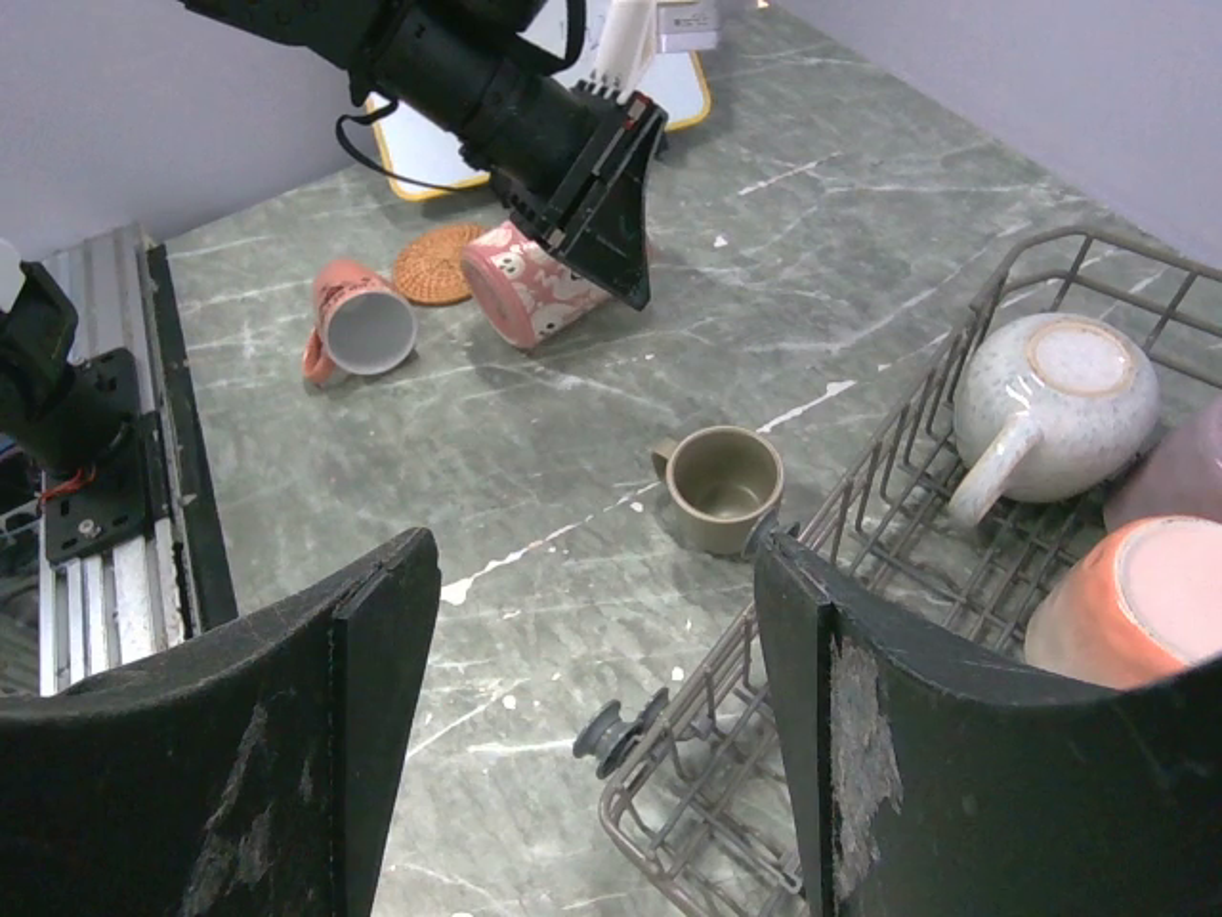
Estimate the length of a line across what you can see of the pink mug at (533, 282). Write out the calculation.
Actual size: about 8.2 cm
Edge pixels: (498, 228), (562, 328)
Size in the image = sqrt((562 - 498)^2 + (328 - 228)^2) = 119 px
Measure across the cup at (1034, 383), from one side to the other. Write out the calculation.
Actual size: about 9.8 cm
Edge pixels: (1016, 322), (1068, 496)
Size in the image = sqrt((1068 - 1016)^2 + (496 - 322)^2) = 182 px
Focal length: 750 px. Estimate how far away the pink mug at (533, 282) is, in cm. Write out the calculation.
Depth = focal length * actual size / size in the image = 750 * 8.2 / 119 = 51.7 cm
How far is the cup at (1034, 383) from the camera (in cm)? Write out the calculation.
Depth = focal length * actual size / size in the image = 750 * 9.8 / 182 = 40.4 cm
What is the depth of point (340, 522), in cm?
50.4
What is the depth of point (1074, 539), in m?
0.430
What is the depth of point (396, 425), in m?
0.548
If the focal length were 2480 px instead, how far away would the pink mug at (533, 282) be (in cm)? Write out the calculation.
Depth = focal length * actual size / size in the image = 2480 * 8.2 / 119 = 170.9 cm
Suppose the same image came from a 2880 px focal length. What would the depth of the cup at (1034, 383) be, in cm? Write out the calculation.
Depth = focal length * actual size / size in the image = 2880 * 9.8 / 182 = 155.1 cm
